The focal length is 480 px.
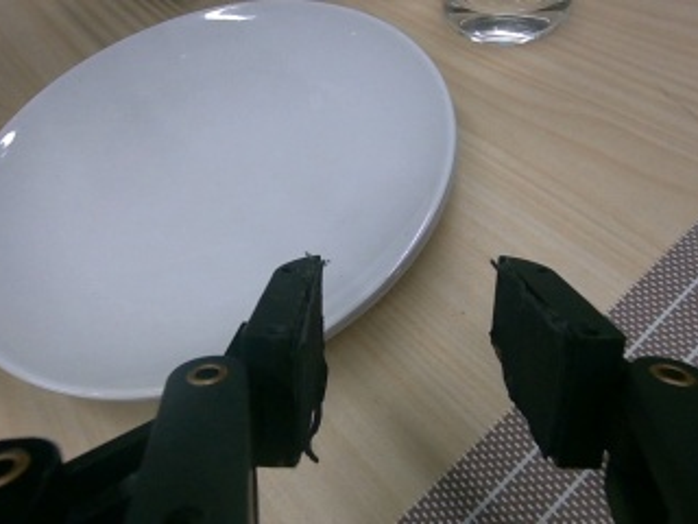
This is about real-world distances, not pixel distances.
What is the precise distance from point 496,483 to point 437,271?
7.1 cm

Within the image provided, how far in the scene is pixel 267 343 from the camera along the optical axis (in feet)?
0.239

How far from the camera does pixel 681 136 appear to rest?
0.593 feet

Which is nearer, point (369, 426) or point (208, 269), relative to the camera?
point (369, 426)

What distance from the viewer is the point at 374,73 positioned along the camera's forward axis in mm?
211

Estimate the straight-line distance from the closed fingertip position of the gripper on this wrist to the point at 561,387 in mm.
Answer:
48

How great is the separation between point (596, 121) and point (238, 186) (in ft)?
0.500

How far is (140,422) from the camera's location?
0.158m

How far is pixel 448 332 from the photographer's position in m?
0.156

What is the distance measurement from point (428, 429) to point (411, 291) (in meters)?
0.047

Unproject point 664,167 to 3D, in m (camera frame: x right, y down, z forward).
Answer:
(0.120, -0.036, 0.175)

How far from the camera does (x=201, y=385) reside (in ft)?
0.222

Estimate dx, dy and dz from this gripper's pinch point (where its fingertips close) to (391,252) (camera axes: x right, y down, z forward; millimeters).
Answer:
(0, -10, 40)

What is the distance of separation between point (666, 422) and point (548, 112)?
0.569 feet

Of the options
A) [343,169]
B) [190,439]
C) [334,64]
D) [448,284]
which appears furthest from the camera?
[334,64]

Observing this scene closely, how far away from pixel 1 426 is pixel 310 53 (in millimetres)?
198

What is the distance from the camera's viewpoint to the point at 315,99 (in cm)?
22.1

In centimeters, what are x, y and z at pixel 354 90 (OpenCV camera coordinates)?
(0.3, -7.7, 21.3)

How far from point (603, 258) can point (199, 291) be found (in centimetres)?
14.4

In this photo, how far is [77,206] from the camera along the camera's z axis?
0.209 m

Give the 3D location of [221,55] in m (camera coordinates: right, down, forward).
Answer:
(-0.065, -0.105, 0.243)

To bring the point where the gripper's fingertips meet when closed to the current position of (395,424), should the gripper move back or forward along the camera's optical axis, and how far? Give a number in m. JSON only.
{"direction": "forward", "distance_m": 0.032}

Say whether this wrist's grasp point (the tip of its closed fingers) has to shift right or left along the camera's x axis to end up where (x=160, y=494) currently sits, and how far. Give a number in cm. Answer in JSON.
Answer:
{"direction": "left", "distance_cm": 3.3}

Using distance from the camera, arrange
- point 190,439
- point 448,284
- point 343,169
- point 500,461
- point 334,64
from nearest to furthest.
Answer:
point 190,439 → point 500,461 → point 448,284 → point 343,169 → point 334,64

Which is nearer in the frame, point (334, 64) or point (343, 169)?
point (343, 169)

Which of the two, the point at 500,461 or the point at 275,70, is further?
the point at 275,70

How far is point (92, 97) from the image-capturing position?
23.5 centimetres
